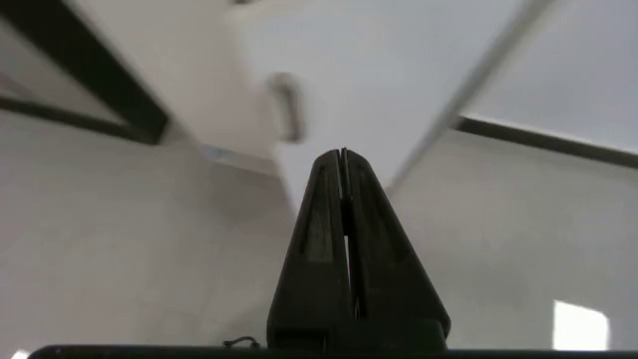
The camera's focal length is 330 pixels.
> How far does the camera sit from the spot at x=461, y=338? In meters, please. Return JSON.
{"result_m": 0.90}
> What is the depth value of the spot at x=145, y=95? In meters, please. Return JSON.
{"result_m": 0.94}
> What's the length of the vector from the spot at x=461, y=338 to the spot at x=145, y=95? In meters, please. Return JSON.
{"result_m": 1.12}
